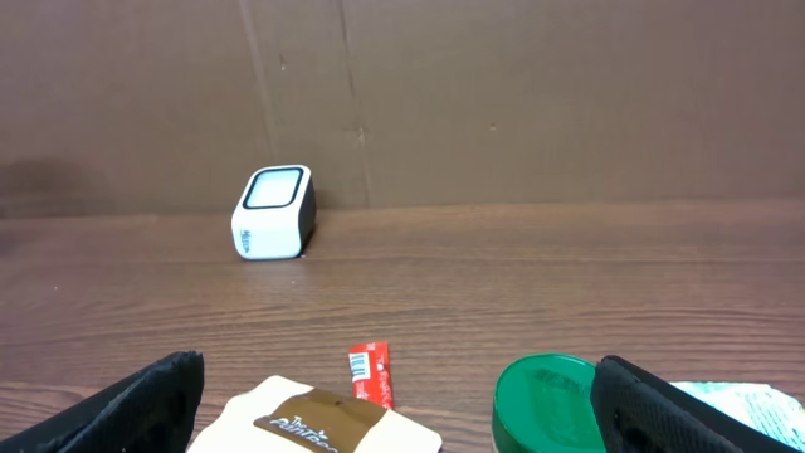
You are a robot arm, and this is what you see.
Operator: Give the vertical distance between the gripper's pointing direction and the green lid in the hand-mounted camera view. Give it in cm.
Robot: down 8.9 centimeters
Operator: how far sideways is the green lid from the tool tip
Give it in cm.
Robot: right 6.7 centimeters
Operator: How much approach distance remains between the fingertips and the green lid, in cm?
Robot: about 6.2 centimeters
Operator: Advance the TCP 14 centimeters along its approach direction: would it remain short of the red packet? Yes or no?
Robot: yes
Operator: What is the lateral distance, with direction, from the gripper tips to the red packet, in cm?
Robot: left 2.5 centimeters
